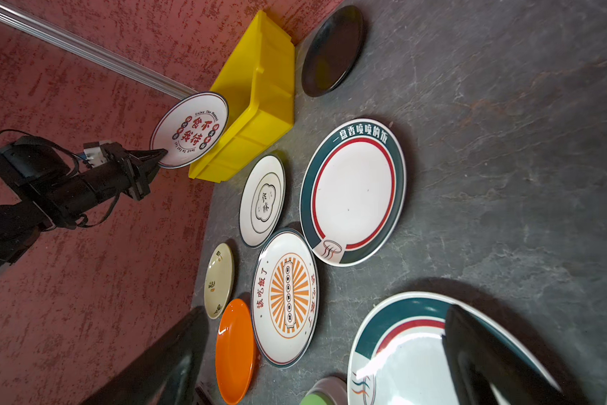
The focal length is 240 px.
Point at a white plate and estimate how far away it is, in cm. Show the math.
Location: (189, 129)
Edge pixels: (166, 149), (225, 100)
Size in pixels = √((225 − 166)² + (149 − 100)²) = 77 px
True size ≈ 17.0 cm
Distance from the camera = focal length × true size / size in pixels = 240 × 17.0 / 77 = 53.0 cm
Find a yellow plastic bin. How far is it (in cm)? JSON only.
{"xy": [256, 80], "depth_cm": 43.0}
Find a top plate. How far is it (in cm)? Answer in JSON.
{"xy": [399, 371], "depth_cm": 22.8}
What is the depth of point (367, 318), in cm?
24.8
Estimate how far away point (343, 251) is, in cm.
30.4
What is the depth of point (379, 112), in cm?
32.7
